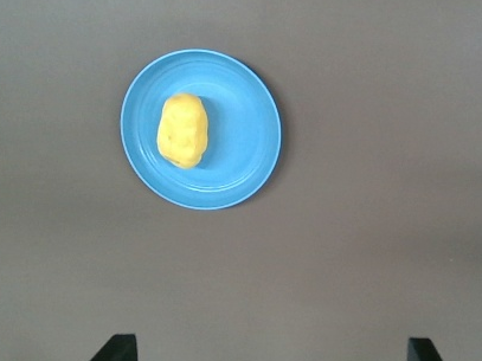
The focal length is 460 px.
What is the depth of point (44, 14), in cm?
55.2
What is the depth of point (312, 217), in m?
0.61
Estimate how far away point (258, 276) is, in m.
0.63
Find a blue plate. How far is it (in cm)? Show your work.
Location: (237, 163)
Endpoints: (121, 129), (280, 129)
Size in pixels = 280 - 121 = 159 px
True size ≈ 19.8 cm
Distance = focal length * true size / size in pixels = 460 * 19.8 / 159 = 57.3 cm
